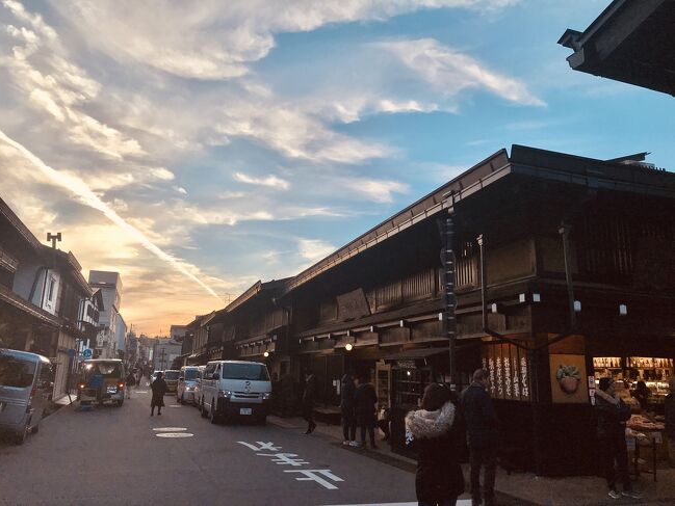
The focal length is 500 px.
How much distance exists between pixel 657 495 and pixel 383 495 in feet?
15.2

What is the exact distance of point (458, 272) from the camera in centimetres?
1293

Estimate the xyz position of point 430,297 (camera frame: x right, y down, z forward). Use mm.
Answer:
(2617, 1264, 14073)

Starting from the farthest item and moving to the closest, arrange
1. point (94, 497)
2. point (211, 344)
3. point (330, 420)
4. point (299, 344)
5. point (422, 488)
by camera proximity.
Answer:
point (211, 344)
point (299, 344)
point (330, 420)
point (94, 497)
point (422, 488)

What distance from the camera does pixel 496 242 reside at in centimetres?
1166

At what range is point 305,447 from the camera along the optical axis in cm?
1349

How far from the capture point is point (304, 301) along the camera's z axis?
2567 cm

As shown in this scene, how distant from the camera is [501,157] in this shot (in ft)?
31.5

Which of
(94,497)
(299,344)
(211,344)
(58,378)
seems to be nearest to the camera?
(94,497)

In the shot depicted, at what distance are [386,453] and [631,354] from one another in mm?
6209

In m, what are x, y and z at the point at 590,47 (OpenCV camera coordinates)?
(2.67, -2.18, 5.26)

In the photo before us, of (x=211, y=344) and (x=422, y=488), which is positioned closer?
(x=422, y=488)

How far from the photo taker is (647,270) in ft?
37.1

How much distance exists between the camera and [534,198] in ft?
34.1

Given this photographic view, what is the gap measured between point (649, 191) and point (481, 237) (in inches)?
141

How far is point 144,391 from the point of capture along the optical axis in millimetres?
49138

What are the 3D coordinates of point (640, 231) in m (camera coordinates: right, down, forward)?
(7.11, -0.51, 11.69)

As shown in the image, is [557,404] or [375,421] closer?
[557,404]

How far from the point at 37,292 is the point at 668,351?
28.7m

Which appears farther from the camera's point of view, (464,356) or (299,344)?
(299,344)

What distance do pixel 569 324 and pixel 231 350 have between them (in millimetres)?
34966

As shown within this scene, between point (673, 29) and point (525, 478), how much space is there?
8056 mm

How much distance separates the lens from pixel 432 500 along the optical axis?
4.77 metres
